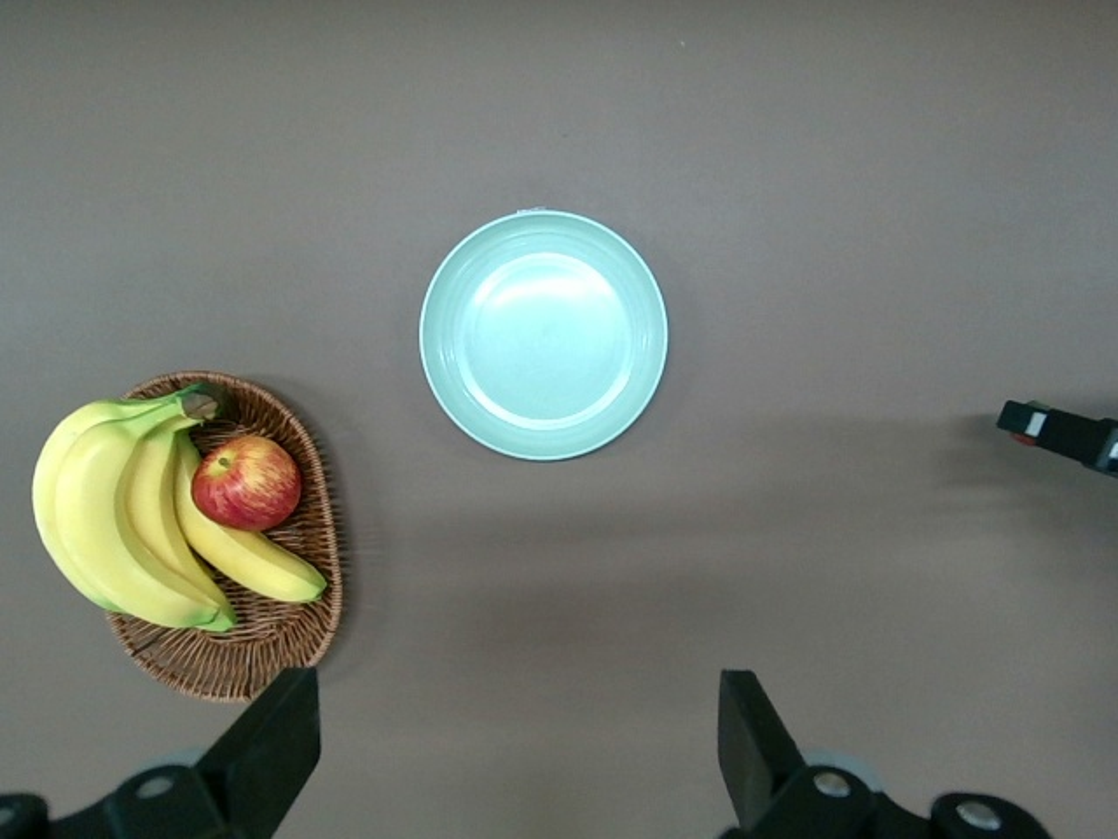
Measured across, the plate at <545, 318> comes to 196 millimeters.
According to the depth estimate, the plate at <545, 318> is 558 millimeters from the camera.
